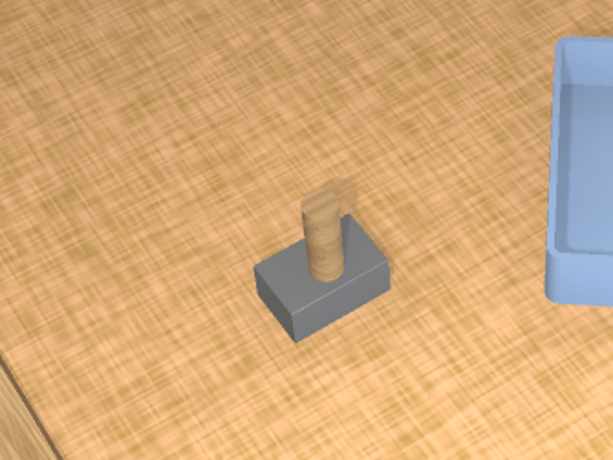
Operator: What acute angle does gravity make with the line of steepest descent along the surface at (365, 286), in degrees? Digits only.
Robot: 0
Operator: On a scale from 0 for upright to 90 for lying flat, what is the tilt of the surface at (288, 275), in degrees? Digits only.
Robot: 90
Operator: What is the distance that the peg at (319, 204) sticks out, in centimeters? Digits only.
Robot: 5.9
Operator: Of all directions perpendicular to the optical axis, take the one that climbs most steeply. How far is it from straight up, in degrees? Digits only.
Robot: 53
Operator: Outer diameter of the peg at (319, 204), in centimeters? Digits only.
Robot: 2.1
